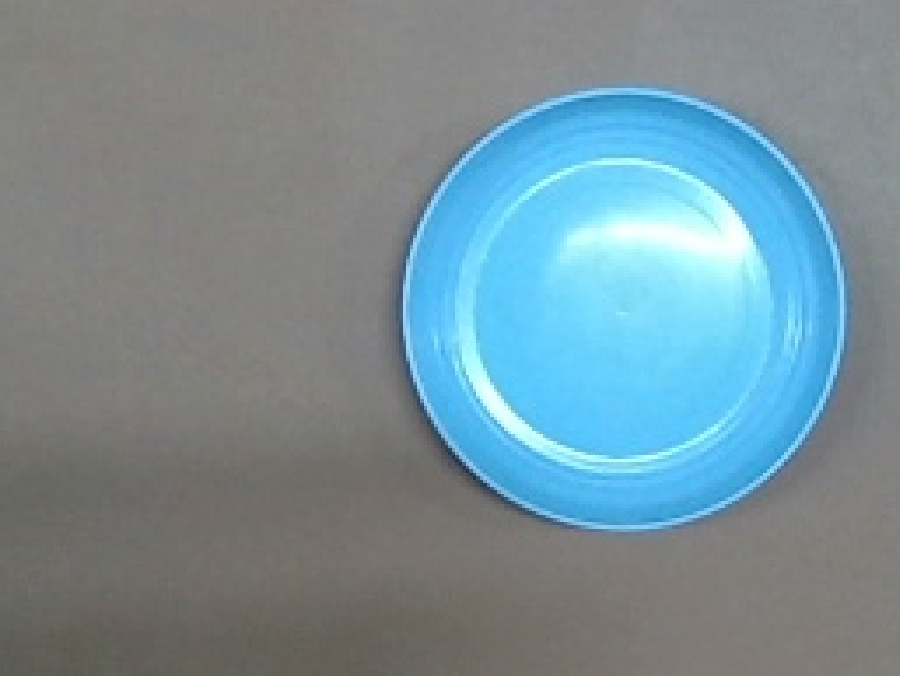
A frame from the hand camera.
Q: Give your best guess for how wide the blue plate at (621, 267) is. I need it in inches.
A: 7.7in
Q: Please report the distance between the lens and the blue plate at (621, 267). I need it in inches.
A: 24.4in
